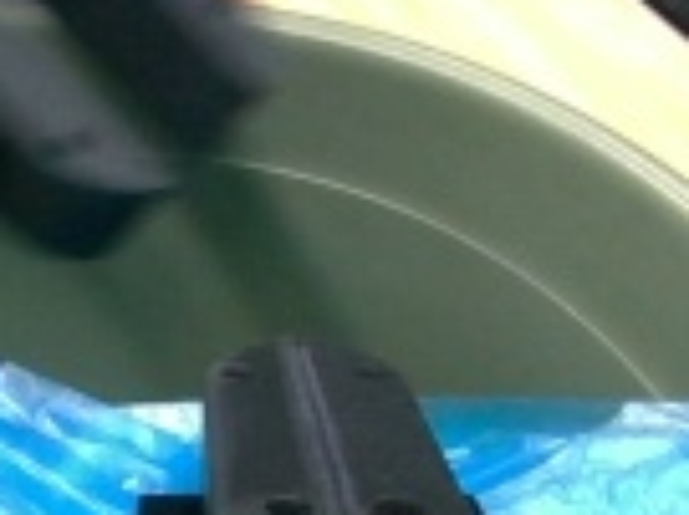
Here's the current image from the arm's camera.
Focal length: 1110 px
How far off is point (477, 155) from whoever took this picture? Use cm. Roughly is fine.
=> 21
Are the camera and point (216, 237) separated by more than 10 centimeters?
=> yes
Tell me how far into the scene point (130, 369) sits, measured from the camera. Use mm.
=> 237
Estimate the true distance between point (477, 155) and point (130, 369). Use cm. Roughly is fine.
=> 9
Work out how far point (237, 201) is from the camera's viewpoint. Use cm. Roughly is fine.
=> 23
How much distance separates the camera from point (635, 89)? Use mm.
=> 554
